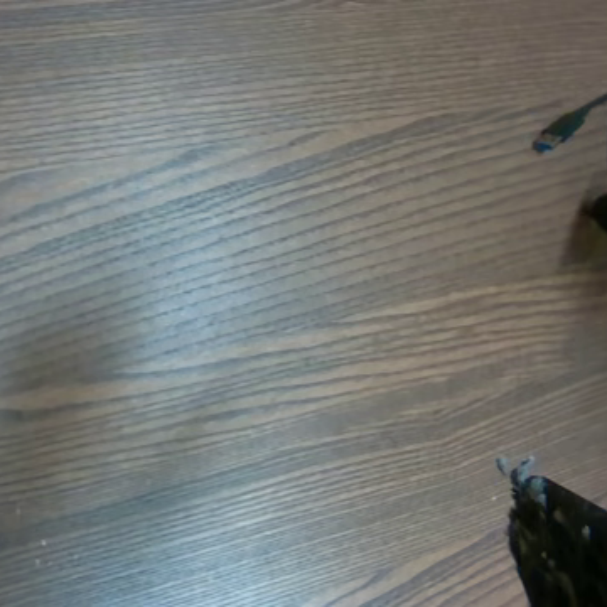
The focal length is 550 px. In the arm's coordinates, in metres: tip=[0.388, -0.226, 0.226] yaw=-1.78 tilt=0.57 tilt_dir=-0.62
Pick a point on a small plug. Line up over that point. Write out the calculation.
Small plug: at (564, 127)
Spot straight below the gripper: (153, 386)
Offset right in the picture ≈ 0.287 m
Offset up in the picture ≈ 0.180 m
Picture right, in the arm's axes = (cos(yaw), sin(yaw)) = (cos(-1.78), sin(-1.78)) = (-0.208, -0.978)
Picture up, in the arm's axes = (-sin(yaw), cos(yaw)) = (0.978, -0.208)
Move = offset right × picture right + offset up × picture up = 0.287 × (-0.208, -0.978) + 0.180 × (0.978, -0.208) = (0.116, -0.318) m
New position = tip + move = (0.388, -0.226) + (0.116, -0.318) = (0.504, -0.544) m
Length of the move = √(0.116² + (-0.318)²) = 0.338 m
Lined up before moving (within 0.02 m)? 0.338 ≥ 0.02, so no
